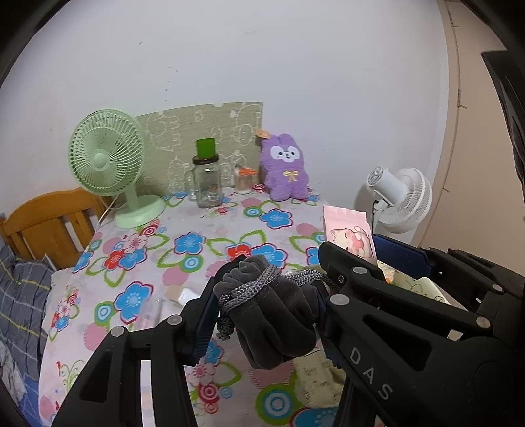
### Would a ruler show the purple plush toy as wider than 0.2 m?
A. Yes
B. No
B

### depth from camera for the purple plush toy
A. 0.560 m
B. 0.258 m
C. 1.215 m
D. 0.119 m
A

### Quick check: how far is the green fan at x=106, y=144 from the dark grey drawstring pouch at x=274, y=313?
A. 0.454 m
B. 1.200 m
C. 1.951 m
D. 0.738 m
A

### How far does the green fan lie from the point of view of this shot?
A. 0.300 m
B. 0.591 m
A

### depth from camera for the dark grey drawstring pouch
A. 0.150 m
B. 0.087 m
B

